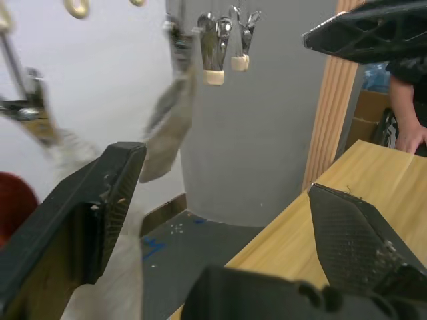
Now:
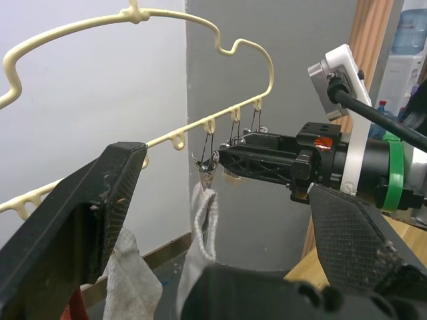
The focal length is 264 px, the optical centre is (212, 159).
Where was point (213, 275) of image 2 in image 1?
on the gripper
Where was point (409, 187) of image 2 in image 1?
moved
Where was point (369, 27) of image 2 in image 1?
out of view
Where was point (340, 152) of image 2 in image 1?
moved
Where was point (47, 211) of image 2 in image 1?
on the gripper
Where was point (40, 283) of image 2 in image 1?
on the gripper
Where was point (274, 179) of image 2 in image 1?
moved
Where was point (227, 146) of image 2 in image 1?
moved
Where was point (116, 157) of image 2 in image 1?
on the gripper
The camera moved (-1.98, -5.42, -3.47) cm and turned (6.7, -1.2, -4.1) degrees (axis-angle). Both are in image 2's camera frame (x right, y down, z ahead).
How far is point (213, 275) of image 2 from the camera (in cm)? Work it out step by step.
Same point in image 1: it moves with the camera, so can't triangulate
Depth ~ 5.2 cm
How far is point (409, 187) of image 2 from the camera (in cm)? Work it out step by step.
Same point in image 1: it moved, so can't triangulate
Depth ~ 15.6 cm
